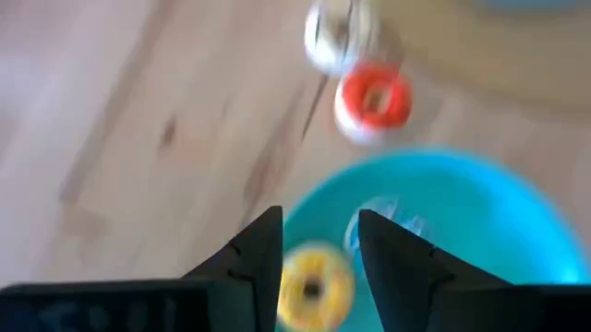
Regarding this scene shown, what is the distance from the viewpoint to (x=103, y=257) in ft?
0.624

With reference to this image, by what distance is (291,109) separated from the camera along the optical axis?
0.219 m

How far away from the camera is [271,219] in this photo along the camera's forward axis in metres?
0.093

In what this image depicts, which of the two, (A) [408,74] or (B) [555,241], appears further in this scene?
(A) [408,74]

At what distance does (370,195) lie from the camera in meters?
0.210

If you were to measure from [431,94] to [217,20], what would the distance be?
173 mm

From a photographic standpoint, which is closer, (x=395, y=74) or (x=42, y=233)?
(x=42, y=233)

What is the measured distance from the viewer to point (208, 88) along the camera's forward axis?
0.699 ft

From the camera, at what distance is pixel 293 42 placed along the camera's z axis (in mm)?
226

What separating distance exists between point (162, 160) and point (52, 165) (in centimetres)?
6.9

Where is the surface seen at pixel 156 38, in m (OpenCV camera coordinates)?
(-0.102, -0.094, 0.213)

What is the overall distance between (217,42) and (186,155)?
0.086 metres

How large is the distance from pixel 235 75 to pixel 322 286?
0.157 meters

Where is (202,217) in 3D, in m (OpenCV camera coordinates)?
(-0.064, 0.033, 0.201)

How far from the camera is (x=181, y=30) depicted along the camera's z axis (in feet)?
0.710

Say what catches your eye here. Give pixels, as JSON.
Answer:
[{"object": "tiny yellow ring donut", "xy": [314, 286]}]

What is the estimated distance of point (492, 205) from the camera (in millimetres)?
204
